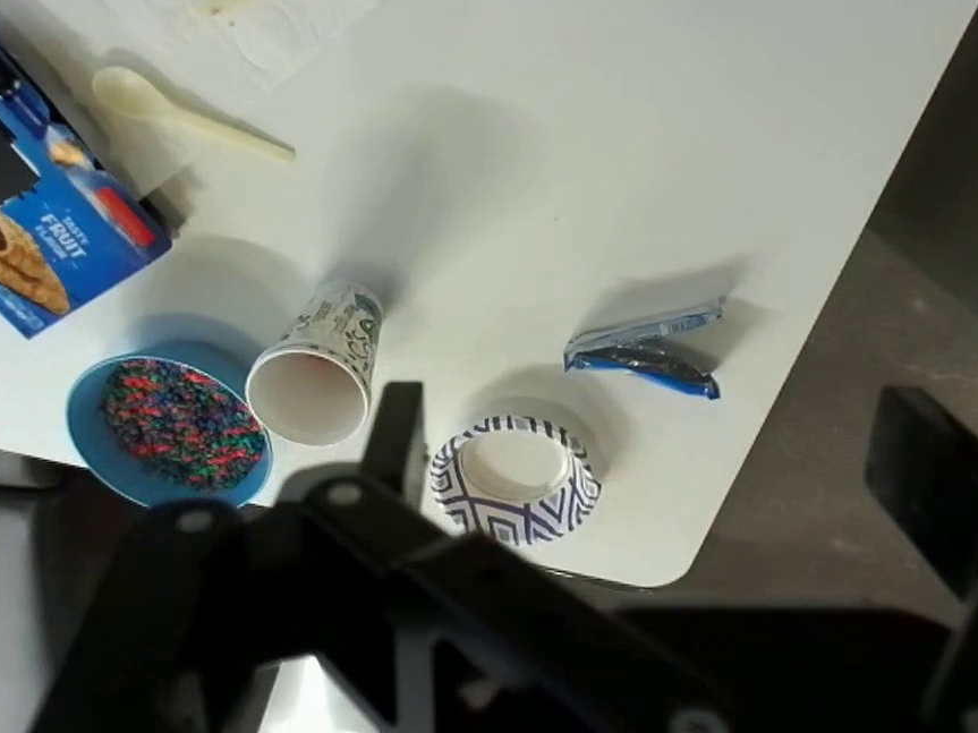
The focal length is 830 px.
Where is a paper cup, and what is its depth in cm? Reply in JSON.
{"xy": [339, 325], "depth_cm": 61.1}
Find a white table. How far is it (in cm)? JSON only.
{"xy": [662, 144], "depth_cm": 59.3}
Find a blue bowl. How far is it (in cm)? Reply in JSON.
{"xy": [87, 415], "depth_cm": 71.4}
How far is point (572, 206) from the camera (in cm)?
62.6
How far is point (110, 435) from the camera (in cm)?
74.0
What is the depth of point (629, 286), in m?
0.66
